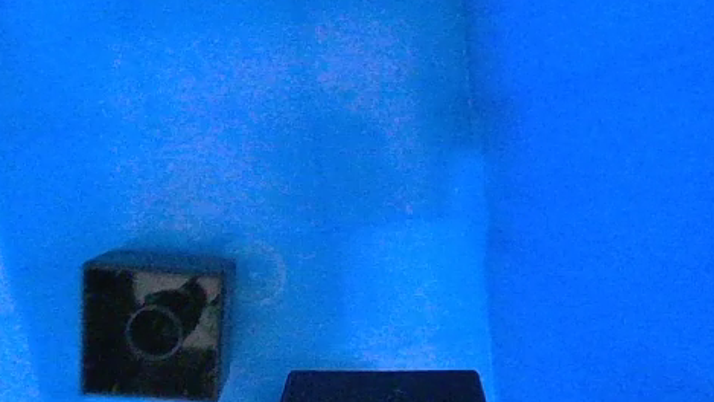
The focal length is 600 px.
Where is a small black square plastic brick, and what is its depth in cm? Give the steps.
Position in the image: (156, 308)
Endpoints: (83, 320), (227, 330)
Apparent size = √((227 − 83)² + (330 − 320)²) = 144 px
Real size ≈ 3.2 cm
Distance from the camera = focal length × real size / apparent size = 600 × 3.2 / 144 = 13.3 cm
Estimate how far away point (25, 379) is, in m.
0.15
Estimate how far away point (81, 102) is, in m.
0.14
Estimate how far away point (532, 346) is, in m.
0.14
